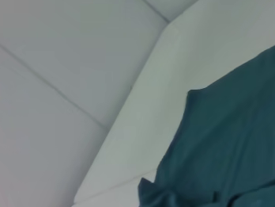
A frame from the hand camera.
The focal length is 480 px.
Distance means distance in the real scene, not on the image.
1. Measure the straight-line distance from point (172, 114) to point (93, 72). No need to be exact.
approx 378 mm
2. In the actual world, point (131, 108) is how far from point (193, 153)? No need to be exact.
About 466 mm apart.
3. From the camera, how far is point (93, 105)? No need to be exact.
Close to 1178 mm.
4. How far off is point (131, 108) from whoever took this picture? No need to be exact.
Looks like 1151 mm.
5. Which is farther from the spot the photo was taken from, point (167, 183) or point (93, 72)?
Point (93, 72) is deeper.
